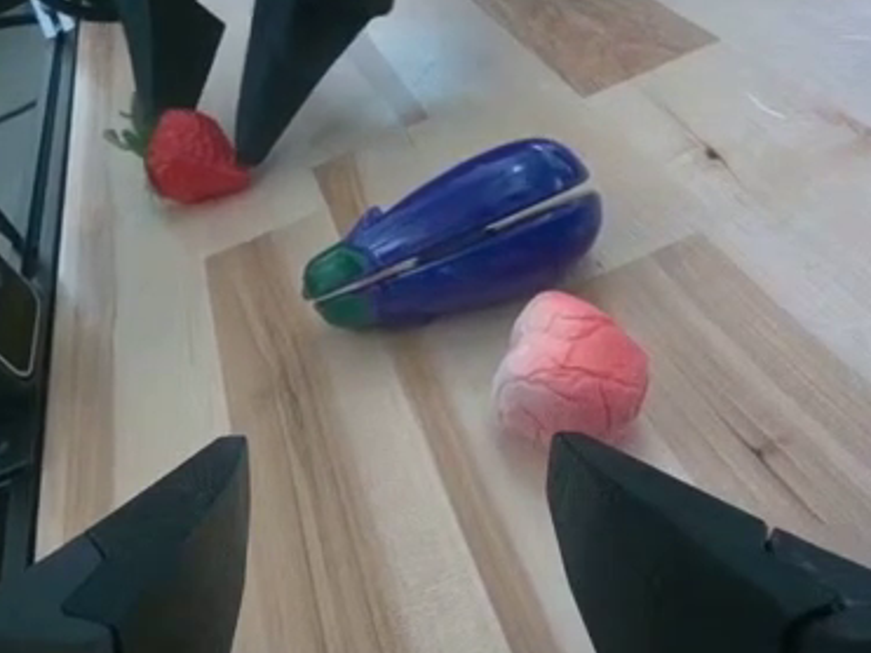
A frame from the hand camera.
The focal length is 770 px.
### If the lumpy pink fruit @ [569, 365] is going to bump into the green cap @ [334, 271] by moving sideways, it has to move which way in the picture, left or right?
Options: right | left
left

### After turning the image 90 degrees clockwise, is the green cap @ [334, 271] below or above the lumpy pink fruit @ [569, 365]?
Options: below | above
above

